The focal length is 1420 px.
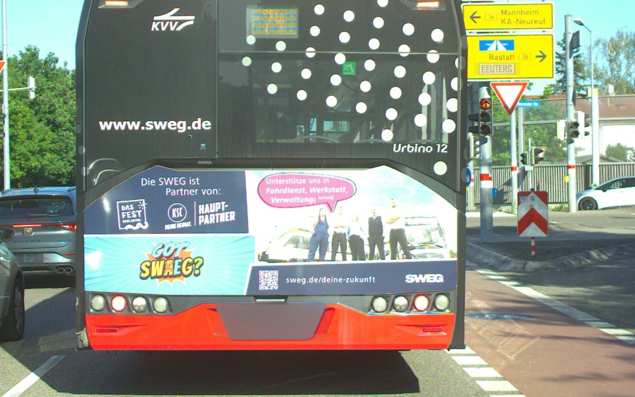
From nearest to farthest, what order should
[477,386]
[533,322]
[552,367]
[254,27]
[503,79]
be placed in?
[254,27] → [477,386] → [552,367] → [533,322] → [503,79]

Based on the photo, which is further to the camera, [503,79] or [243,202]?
[503,79]

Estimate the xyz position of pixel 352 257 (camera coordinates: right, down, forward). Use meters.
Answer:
(0.23, 0.37, 9.05)

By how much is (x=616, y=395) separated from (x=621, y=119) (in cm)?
5694

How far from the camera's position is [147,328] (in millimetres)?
9055

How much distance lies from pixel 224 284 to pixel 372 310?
0.96 meters

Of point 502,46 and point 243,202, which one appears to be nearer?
point 243,202

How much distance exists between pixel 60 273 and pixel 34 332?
20.1 ft

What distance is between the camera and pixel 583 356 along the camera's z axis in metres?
12.3

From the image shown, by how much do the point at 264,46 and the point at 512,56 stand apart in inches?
876

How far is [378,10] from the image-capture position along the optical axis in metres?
9.03

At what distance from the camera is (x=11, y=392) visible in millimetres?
10054

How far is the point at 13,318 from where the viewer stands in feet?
42.6

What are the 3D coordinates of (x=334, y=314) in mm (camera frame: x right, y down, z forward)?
(106, 741, 9097)

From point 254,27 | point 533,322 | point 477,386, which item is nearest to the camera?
point 254,27

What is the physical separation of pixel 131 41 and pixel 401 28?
1735mm

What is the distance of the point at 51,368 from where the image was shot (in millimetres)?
11426

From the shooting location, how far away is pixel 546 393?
404 inches

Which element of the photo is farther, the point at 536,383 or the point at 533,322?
the point at 533,322

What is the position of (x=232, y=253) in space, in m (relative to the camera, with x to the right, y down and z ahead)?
(-0.55, 0.35, 9.08)

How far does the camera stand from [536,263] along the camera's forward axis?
2289cm

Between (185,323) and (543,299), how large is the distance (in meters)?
9.55

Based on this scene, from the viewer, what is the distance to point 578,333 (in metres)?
14.2
